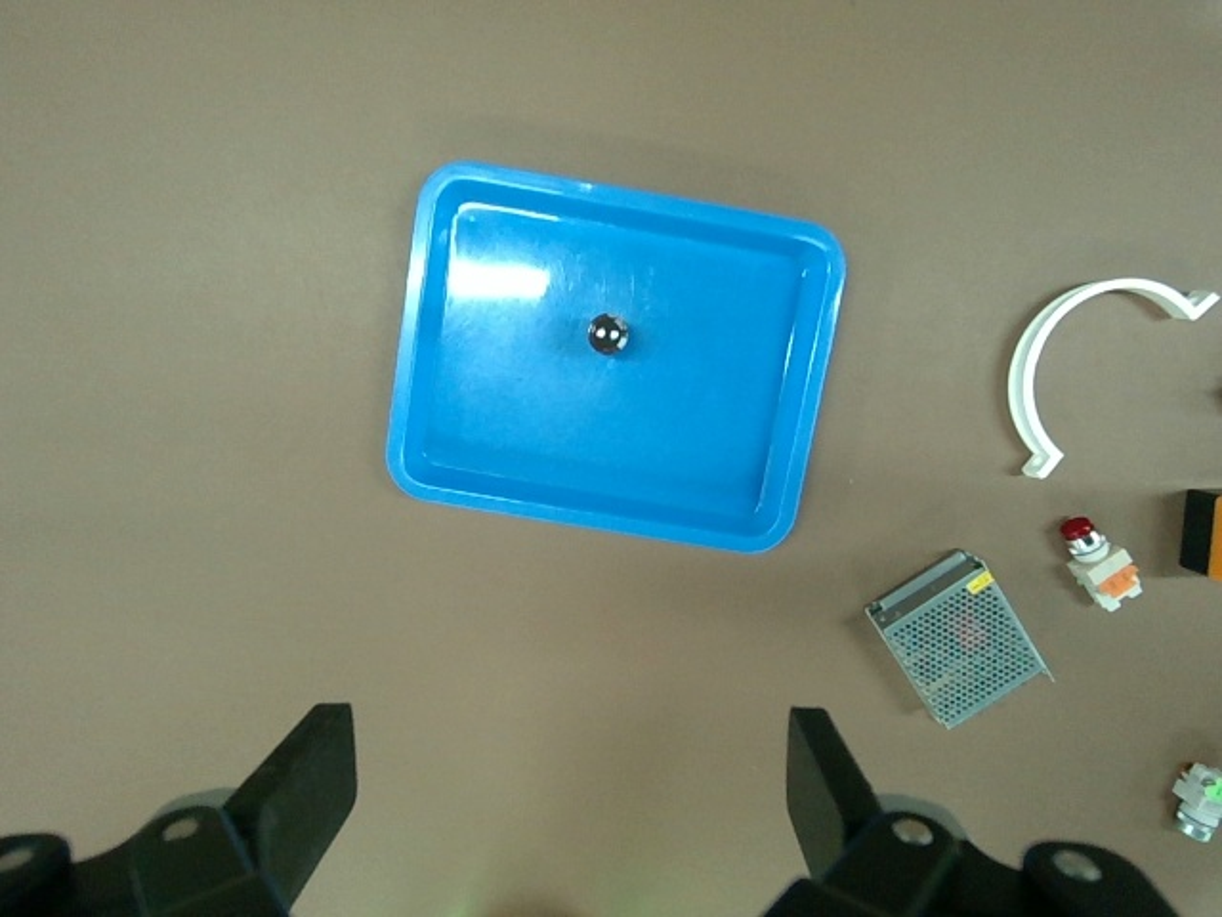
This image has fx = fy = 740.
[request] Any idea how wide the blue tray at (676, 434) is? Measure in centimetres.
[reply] 33.1
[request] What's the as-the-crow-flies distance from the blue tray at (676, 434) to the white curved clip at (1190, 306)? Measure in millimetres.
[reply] 424
